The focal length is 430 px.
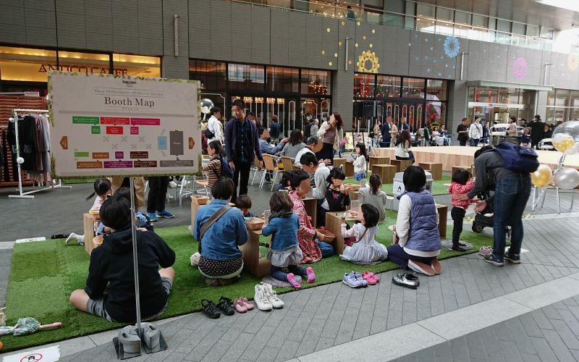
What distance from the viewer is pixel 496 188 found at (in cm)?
525

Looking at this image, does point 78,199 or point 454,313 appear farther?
point 78,199

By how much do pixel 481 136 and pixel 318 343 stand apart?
2021 centimetres

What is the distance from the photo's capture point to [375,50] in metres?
20.7

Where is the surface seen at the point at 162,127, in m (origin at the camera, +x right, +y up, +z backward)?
(-0.94, 0.39, -3.18)

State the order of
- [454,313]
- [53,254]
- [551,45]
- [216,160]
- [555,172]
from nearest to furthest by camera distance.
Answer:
[454,313] < [53,254] < [216,160] < [555,172] < [551,45]

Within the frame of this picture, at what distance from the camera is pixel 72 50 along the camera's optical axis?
14250 millimetres

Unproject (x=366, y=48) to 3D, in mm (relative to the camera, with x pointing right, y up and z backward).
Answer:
(3648, 6252, -20375)

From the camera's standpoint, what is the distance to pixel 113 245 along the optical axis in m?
3.43

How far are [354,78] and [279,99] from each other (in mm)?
4201

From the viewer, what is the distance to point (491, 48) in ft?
81.4

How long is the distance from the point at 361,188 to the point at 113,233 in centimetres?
371

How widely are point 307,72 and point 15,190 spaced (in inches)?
507

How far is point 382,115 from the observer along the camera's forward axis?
22266mm

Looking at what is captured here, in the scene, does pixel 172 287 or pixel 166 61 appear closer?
pixel 172 287

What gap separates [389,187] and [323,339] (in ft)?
25.8

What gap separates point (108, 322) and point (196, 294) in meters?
0.88

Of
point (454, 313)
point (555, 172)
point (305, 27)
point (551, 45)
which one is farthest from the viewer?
point (551, 45)

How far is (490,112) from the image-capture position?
25922mm

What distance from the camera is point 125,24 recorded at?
14680mm

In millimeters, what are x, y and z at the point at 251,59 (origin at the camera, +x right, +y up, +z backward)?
(-1541, 4915, -17453)

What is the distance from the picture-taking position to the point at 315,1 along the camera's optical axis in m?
18.9

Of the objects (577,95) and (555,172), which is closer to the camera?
(555,172)
